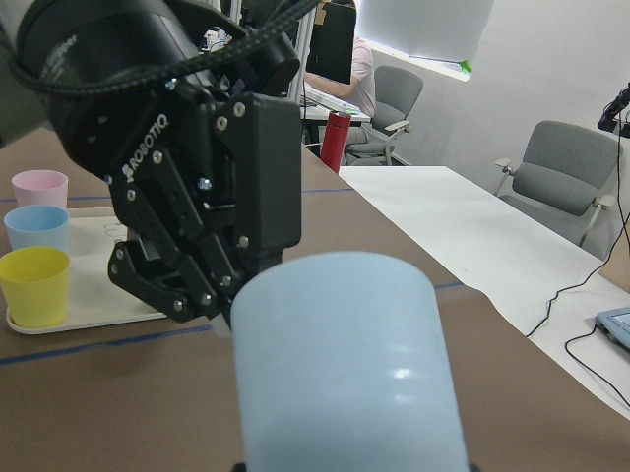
I need to know which of the spot at (358, 91) and the spot at (148, 212) is farther from the camera. -> spot at (358, 91)
What's the straight distance from the spot at (529, 192) over to the spot at (387, 451)? Measure in m. Digits only. -> 2.640
The spot at (540, 423) nearer to the lens than the spot at (529, 192)? True or false? -> True
